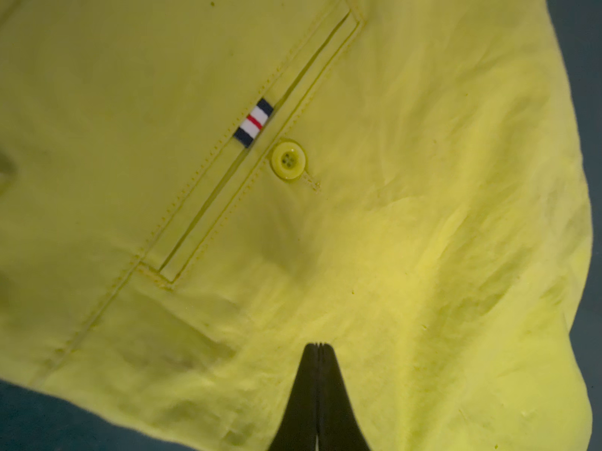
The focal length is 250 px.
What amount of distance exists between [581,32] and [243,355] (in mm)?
294

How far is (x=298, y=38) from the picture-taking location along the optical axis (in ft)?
0.34

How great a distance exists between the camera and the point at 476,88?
119 millimetres

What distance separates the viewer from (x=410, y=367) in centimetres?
14.9

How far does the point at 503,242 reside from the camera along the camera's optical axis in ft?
0.44

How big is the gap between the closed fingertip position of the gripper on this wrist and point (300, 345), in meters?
0.04

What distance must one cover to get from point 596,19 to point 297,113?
0.779 ft

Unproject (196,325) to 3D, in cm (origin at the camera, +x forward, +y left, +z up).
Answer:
(11.8, 4.6, -4.2)

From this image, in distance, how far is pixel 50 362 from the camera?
10.3 centimetres

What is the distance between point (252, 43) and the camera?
3.88 inches

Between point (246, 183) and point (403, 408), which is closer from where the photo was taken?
point (246, 183)

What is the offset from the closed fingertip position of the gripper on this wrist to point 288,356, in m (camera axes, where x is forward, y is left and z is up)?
(0.034, 0.013, -0.014)

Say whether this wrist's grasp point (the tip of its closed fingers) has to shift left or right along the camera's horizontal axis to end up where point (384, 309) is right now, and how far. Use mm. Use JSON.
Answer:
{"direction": "right", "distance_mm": 40}

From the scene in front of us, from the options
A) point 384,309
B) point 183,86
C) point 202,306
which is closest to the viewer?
point 183,86

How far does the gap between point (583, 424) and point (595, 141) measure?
224mm

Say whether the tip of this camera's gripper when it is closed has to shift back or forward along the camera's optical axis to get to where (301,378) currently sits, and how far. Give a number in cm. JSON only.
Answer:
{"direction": "back", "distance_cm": 1.8}

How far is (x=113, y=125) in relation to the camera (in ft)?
0.31

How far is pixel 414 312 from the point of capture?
14.4 centimetres

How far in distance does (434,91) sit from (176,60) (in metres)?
0.11

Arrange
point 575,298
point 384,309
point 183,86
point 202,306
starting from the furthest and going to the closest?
point 575,298, point 384,309, point 202,306, point 183,86

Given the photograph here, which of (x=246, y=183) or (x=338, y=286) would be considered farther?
(x=338, y=286)

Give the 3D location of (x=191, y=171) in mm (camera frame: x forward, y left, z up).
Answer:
(104, 43, 21)

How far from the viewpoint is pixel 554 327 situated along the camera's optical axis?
0.16 m

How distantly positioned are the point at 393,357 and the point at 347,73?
14.4cm

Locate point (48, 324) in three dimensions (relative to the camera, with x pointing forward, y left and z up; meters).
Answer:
(0.102, 0.093, -0.034)

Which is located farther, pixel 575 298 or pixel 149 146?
pixel 575 298

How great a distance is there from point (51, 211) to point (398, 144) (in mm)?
142
